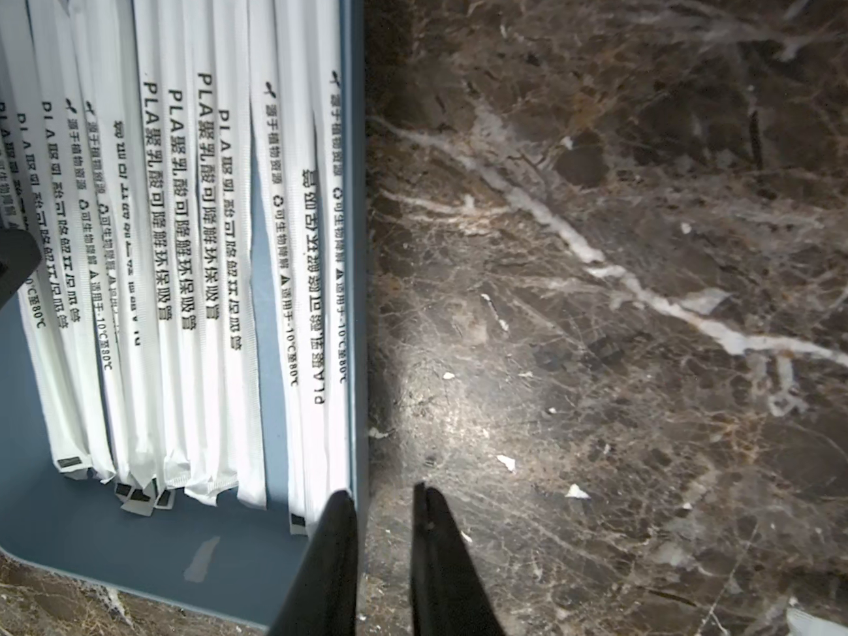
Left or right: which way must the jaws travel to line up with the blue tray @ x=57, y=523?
Left.

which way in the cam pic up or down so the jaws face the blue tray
Down.

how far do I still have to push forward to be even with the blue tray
0.071 m.

